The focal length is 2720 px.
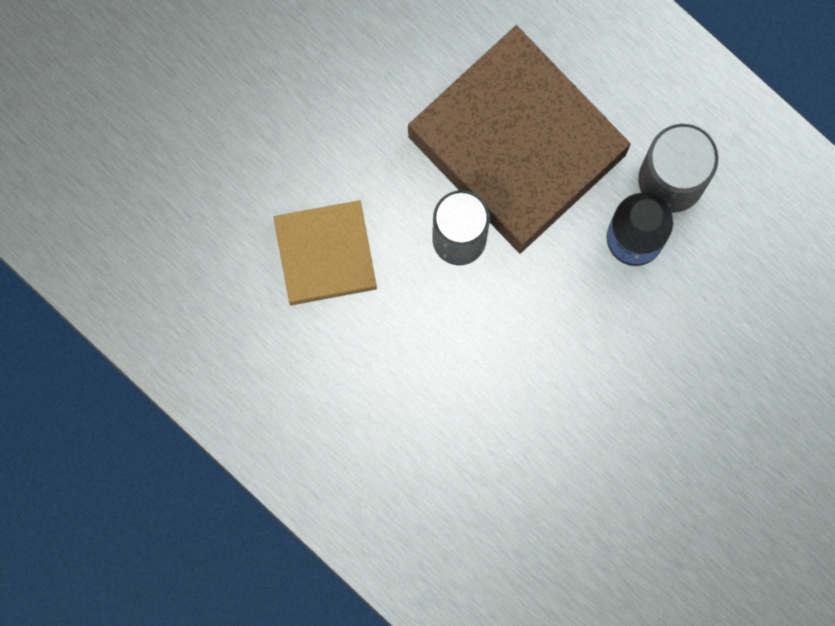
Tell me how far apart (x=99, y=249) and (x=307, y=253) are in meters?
0.206

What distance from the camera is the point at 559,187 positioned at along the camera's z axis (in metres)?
2.587

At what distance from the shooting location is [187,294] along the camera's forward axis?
8.668ft

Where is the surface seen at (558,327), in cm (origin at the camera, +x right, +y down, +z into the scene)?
(13.6, 1.4, 263.8)

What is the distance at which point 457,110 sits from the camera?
8.517ft

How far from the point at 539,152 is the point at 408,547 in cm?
39.8

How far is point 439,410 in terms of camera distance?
2.628m

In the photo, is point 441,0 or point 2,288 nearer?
point 441,0

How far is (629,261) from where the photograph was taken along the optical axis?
2620 mm

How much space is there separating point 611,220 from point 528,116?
12.7 centimetres

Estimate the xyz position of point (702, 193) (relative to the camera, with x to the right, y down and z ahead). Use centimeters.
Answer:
(27.2, -11.4, 260.1)

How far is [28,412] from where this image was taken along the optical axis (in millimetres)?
3479

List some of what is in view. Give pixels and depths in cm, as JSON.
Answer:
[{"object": "box", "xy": [519, 138], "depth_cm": 259.3}, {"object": "bottle", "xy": [639, 229], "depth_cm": 251.4}]

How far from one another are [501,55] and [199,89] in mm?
302

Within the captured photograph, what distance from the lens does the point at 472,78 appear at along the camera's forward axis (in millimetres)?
2600

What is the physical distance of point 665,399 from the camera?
2629 mm

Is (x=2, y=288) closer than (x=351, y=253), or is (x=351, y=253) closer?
(x=351, y=253)

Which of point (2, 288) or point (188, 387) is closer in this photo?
point (188, 387)
